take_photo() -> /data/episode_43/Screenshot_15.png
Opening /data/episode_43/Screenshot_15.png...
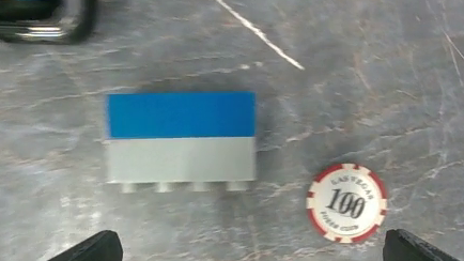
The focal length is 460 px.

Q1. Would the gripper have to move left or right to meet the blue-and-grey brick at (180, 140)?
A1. Left.

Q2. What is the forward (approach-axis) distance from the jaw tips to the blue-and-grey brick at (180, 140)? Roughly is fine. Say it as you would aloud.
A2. Six centimetres.

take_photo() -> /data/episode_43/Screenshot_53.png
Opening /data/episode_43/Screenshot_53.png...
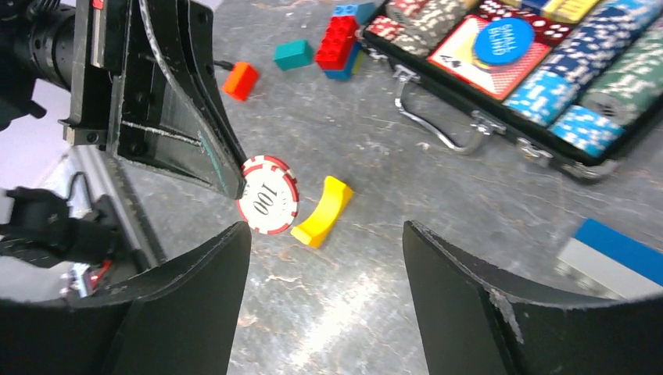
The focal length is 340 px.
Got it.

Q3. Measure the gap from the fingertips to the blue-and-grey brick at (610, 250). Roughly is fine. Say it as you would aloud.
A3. Twenty-two centimetres.

